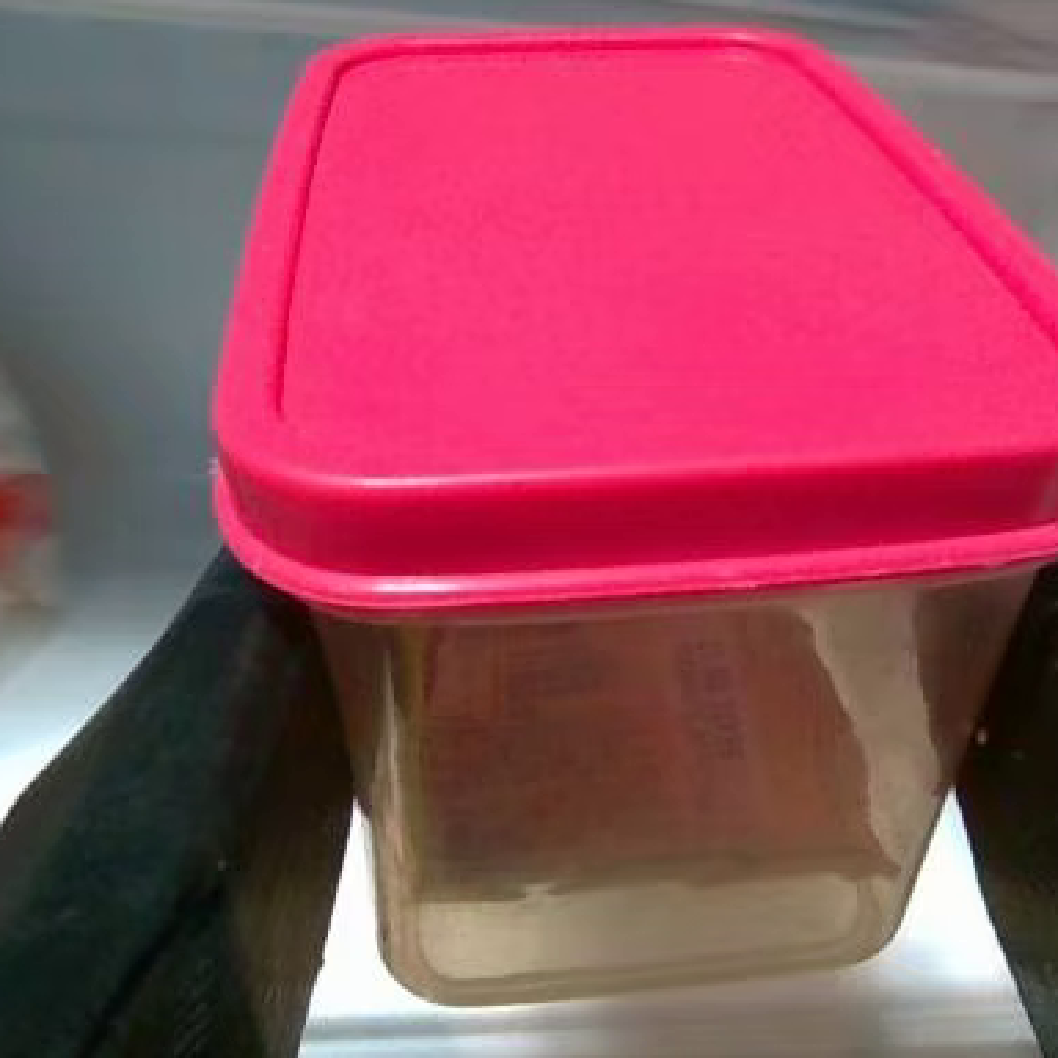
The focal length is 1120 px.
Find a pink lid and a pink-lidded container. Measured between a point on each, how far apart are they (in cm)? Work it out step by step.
Pink lid: pixel (629, 309), depth ≈ 8.5 cm
Pink-lidded container: pixel (665, 425), depth ≈ 7.0 cm
Difference in the image plane ≈ 0.9 cm
Depth difference = 8.5 − 7.0 = 1.5 cm
Straight-line distance = √(difference in the image plane² + depth difference²) = √(0.9² + 1.5²) = 1.7 cm
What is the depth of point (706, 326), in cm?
8.2
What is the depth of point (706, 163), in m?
0.108
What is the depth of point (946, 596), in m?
0.076
